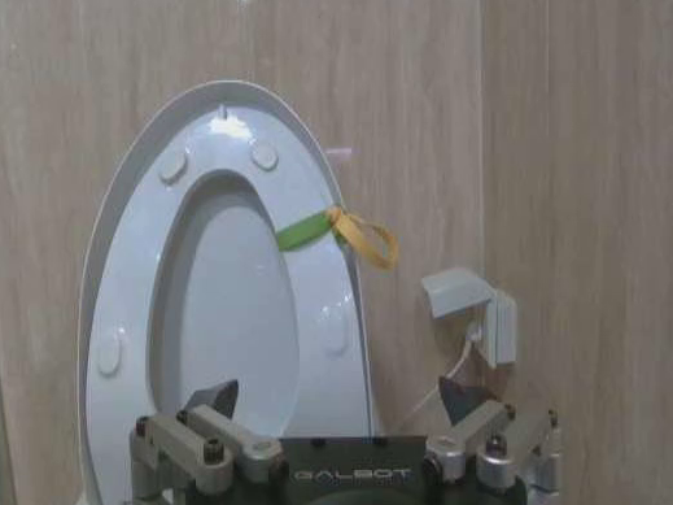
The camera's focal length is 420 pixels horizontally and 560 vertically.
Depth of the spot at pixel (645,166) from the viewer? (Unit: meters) 0.474 m
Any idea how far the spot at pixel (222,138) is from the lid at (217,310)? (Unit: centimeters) 18.8 cm
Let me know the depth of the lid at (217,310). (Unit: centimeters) 61.4 cm
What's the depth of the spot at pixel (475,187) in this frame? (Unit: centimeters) 91.1 cm
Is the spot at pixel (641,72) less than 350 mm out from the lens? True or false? False
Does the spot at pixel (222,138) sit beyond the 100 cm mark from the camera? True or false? False
